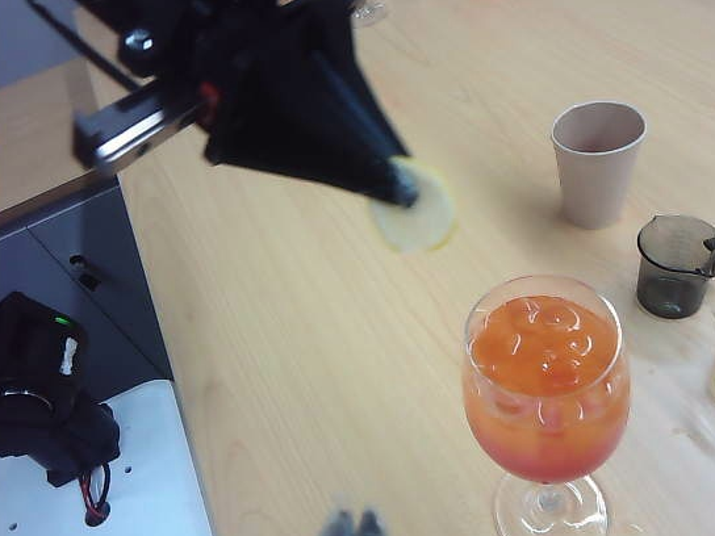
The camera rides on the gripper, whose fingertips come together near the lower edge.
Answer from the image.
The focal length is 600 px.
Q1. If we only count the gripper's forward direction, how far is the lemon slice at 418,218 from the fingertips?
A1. 16.8cm

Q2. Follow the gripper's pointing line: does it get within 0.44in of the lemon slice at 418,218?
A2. No

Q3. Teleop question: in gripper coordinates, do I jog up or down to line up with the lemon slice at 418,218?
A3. Down

